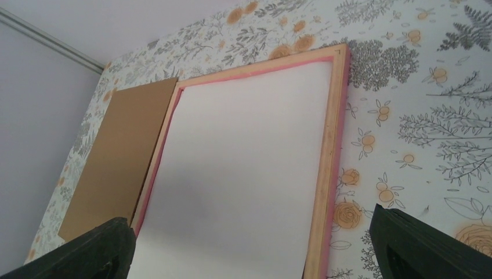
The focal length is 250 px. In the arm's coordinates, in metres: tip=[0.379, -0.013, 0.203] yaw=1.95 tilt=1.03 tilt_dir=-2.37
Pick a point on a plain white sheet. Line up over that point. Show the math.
Plain white sheet: at (226, 226)
Going straight down, the gripper lands at: (361, 254)
Error right in the picture ≈ -0.168 m
Error up in the picture ≈ 0.038 m
Picture right, in the arm's axes = (cos(yaw), sin(yaw)) = (cos(1.95), sin(1.95)) = (-0.370, 0.929)
Picture up, in the arm's axes = (-sin(yaw), cos(yaw)) = (-0.929, -0.370)
Move = error right × picture right + error up × picture up = -0.168 × (-0.370, 0.929) + 0.038 × (-0.929, -0.370) = (0.027, -0.170) m
Target = tip + move = (0.379, -0.013) + (0.027, -0.170) = (0.406, -0.183) m
Distance to move = √(0.027² + (-0.170)²) = 0.172 m
Lined up before the move (within 0.02 m)? 0.172 ≥ 0.02, so no
